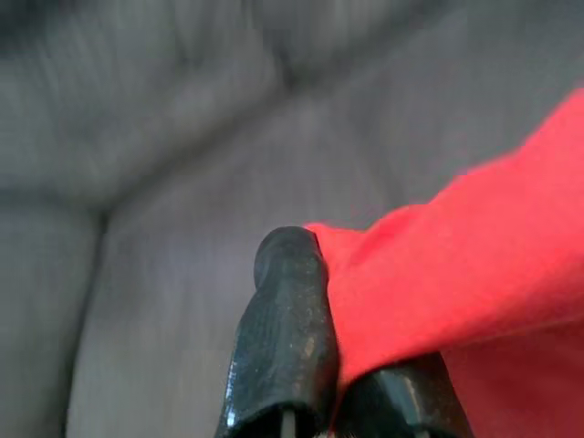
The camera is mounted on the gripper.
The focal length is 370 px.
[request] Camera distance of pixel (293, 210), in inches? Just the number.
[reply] 17.8
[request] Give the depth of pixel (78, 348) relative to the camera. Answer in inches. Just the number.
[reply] 20.2
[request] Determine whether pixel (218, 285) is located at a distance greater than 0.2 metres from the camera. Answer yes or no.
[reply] Yes.
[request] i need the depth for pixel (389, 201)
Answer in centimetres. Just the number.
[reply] 41.0
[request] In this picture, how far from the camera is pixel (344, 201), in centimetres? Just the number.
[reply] 43.0
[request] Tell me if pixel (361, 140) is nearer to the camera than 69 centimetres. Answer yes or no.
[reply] Yes.
